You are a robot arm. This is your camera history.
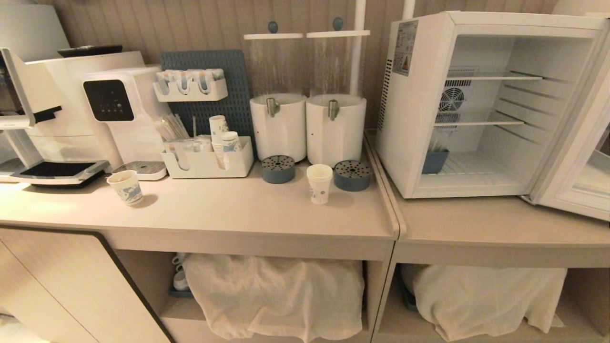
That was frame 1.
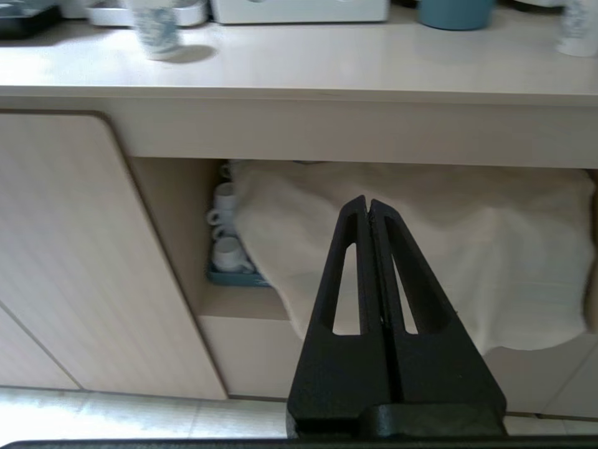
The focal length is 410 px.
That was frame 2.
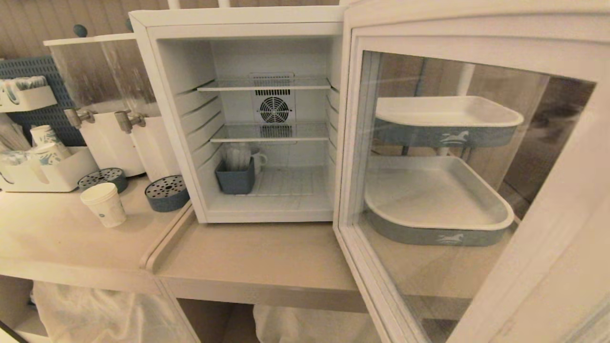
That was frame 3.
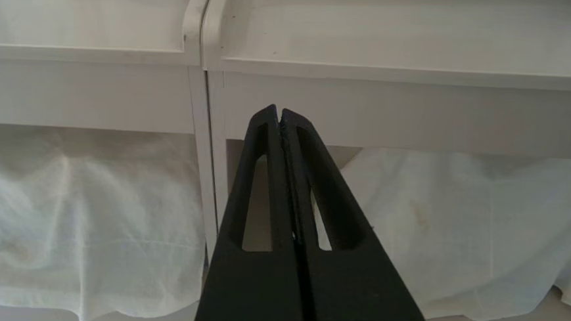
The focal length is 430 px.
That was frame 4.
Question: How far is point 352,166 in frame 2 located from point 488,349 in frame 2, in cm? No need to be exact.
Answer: 45 cm

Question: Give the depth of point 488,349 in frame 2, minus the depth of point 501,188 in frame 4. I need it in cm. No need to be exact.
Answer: 13 cm

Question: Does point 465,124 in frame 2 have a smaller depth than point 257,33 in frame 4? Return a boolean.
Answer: False

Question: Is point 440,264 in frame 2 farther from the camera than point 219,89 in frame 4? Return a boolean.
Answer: True

